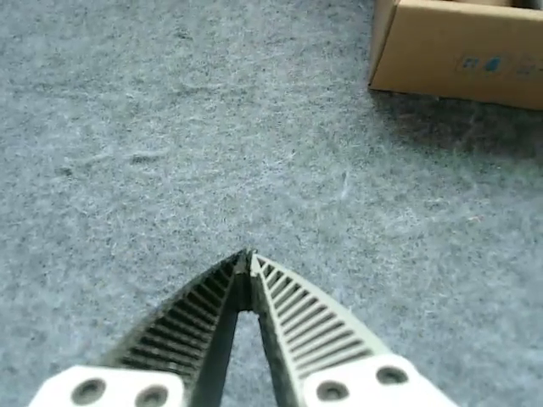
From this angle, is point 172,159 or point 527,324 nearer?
point 527,324

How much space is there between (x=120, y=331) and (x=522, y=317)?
0.524 ft

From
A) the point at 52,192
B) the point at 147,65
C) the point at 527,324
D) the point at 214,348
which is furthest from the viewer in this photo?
the point at 147,65

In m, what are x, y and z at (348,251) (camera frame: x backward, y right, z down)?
(-0.162, 0.033, 0.020)

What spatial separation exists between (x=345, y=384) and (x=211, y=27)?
190mm

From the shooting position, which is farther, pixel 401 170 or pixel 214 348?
pixel 401 170

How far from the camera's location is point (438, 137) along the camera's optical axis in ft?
0.582

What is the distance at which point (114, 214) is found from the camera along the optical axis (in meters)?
0.173

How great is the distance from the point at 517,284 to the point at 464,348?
0.035 metres

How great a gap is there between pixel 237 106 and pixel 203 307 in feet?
0.377

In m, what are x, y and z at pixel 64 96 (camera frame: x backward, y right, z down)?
(-0.196, -0.105, -0.055)

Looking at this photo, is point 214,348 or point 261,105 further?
point 261,105

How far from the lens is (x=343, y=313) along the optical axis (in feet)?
0.315

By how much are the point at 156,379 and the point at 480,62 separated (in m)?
0.165

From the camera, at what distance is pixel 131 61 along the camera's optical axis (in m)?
0.201

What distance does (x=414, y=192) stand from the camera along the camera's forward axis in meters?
0.169

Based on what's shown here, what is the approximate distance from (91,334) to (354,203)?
12.3cm

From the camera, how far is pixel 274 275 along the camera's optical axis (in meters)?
0.114

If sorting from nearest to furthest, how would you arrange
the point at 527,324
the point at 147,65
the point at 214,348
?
1. the point at 214,348
2. the point at 527,324
3. the point at 147,65

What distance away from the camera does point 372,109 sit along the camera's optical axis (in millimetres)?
184

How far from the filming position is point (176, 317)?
0.097 metres

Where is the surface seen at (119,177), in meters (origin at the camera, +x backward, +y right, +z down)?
(-0.179, -0.071, -0.012)

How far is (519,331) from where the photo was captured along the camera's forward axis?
0.149 metres
